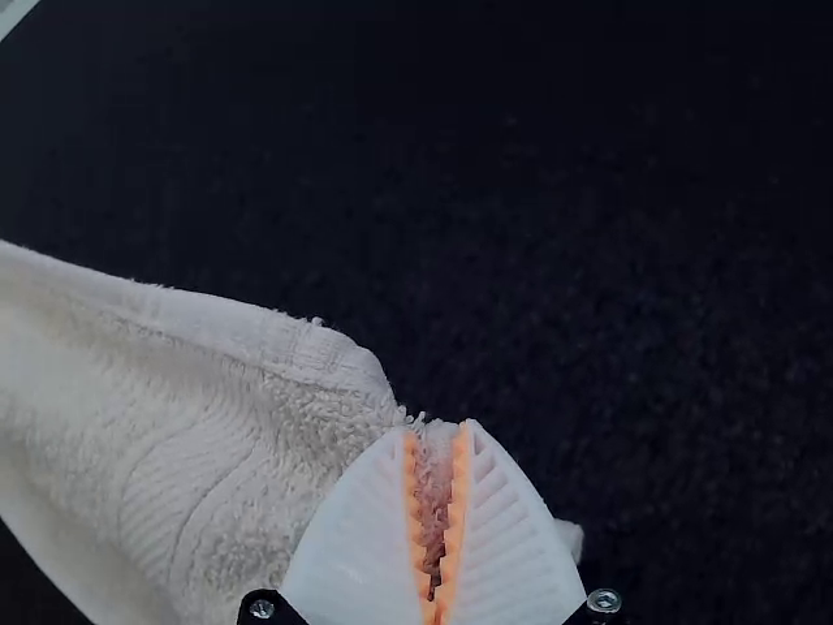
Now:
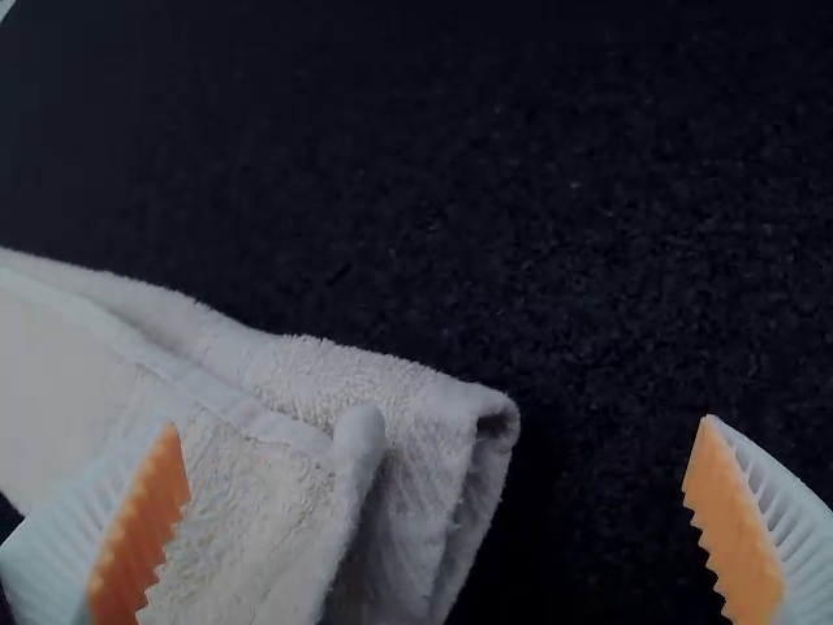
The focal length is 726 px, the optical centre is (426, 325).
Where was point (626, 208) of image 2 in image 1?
[669, 408]
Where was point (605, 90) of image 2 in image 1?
[664, 297]
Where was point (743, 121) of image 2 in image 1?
[772, 346]
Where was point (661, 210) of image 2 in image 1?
[697, 413]
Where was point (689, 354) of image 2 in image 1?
[703, 532]
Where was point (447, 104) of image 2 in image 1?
[521, 277]
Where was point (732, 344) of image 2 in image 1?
[736, 528]
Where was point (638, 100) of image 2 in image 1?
[690, 312]
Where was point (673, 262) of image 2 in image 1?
[701, 458]
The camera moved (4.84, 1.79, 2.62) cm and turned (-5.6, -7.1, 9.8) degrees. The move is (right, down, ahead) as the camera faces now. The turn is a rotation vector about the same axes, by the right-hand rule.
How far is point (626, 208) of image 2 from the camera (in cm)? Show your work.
Same point in image 1: (669, 408)
Lens distortion: too large to triangulate
Estimated depth ≈ 16.0 cm
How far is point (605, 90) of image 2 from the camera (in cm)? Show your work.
Same point in image 1: (664, 297)
Lens distortion: too large to triangulate
Estimated depth ≈ 17.6 cm
